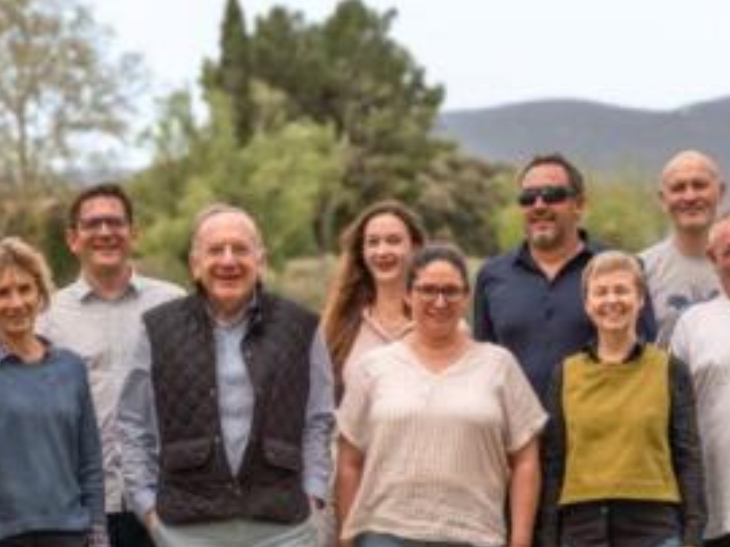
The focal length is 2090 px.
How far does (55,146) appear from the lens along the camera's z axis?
216 ft

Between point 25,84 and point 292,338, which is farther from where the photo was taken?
point 25,84

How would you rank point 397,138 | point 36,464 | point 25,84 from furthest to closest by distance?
point 397,138, point 25,84, point 36,464

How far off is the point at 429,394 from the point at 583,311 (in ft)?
2.69

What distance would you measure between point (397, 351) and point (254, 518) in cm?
80

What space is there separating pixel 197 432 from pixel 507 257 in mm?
1495

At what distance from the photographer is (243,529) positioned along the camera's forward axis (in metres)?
7.54

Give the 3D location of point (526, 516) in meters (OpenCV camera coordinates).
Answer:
(0.58, 0.88, 7.57)

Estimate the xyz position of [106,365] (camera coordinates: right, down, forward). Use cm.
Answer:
(-101, 36, 812)

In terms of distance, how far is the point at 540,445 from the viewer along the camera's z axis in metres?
7.68

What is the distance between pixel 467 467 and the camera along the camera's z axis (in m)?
7.45

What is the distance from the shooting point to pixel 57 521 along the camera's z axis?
733 centimetres

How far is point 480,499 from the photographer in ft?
24.5

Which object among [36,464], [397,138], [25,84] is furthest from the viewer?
[397,138]

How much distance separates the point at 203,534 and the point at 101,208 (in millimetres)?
1372

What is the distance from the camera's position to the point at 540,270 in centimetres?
810

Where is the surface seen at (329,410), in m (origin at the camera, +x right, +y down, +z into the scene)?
(-0.13, 0.51, 7.77)

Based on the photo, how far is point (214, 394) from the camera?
755cm

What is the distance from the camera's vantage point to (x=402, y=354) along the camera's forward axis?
25.0 feet

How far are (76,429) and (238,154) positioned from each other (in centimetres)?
6179

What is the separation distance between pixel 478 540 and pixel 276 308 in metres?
1.13

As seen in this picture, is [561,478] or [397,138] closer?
[561,478]
